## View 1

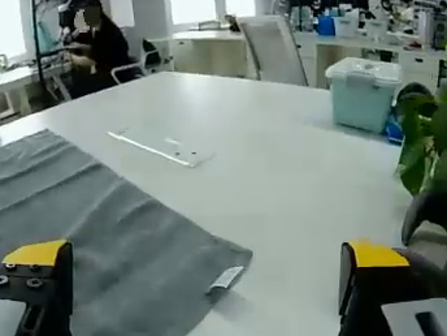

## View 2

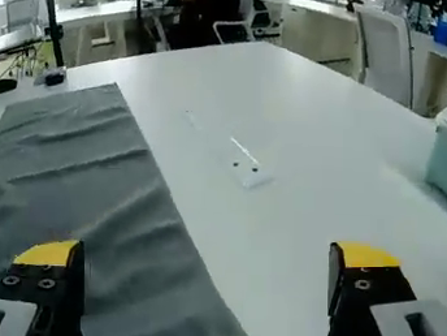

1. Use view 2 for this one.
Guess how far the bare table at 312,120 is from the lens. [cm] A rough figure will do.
Approx. 59cm
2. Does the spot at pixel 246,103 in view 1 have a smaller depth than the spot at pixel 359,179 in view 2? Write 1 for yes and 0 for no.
0
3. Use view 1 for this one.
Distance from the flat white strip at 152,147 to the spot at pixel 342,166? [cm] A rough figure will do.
Approx. 38cm
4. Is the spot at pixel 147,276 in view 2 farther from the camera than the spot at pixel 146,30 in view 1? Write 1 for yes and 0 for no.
0
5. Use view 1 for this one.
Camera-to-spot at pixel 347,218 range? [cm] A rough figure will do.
Approx. 36cm
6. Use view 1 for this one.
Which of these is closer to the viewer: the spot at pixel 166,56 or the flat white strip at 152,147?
The flat white strip at 152,147
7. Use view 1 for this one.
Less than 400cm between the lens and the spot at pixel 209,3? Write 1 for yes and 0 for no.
0
